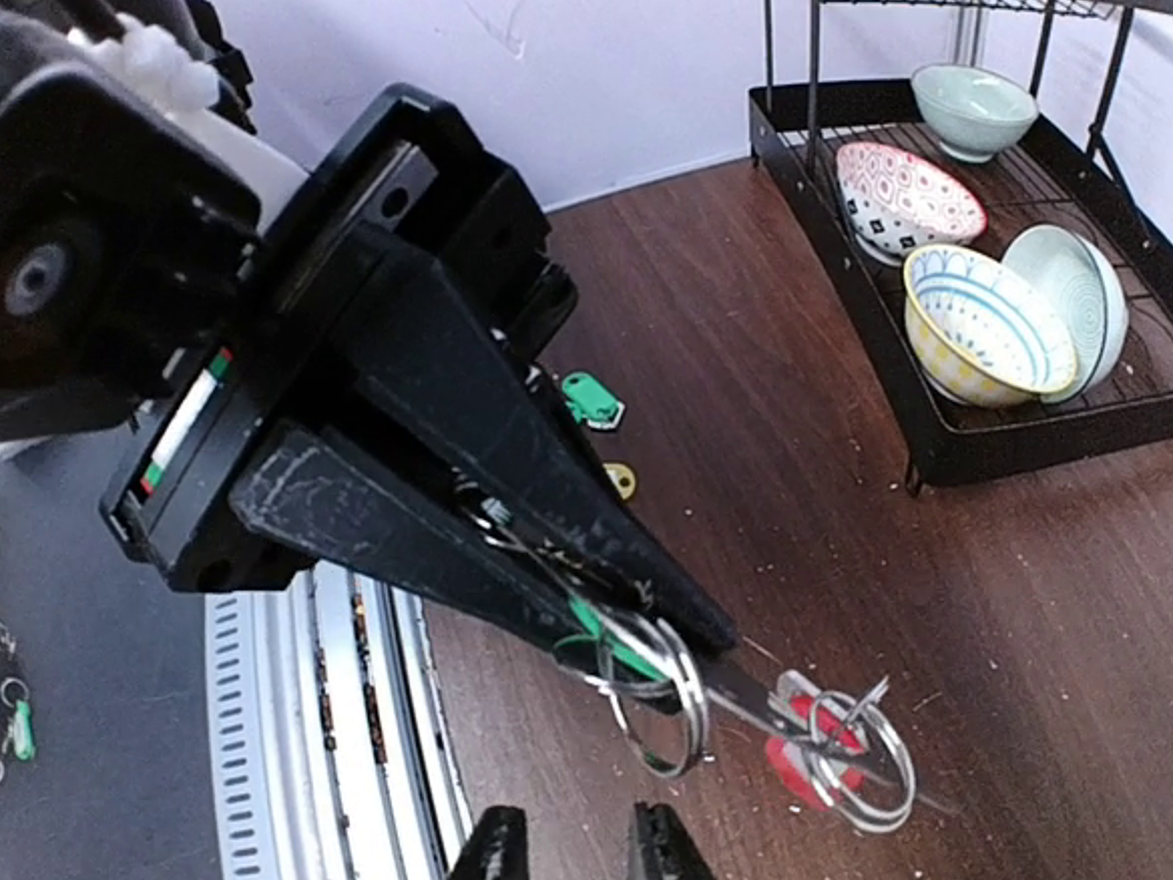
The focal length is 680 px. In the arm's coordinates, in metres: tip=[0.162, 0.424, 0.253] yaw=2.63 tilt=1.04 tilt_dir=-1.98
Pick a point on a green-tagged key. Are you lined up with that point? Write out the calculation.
Green-tagged key: at (605, 412)
Spot straight below the gripper: (660, 873)
Offset right in the image ≈ -0.016 m
Offset up in the image ≈ 0.276 m
Image right, in the arm's axes = (cos(yaw), sin(yaw)) = (cos(2.63), sin(2.63)) = (-0.872, 0.490)
Image up, in the arm's axes = (-sin(yaw), cos(yaw)) = (-0.490, -0.872)
Move = offset right × image right + offset up × image up = -0.016 × (-0.872, 0.490) + 0.276 × (-0.490, -0.872) = (-0.121, -0.249) m
Goal = tip + move = (0.162, 0.424) + (-0.121, -0.249) = (0.041, 0.175) m
Distance to move = √((-0.121)² + (-0.249)²) = 0.277 m
Lined up (within 0.02 m)? 0.277 ≥ 0.02, so no
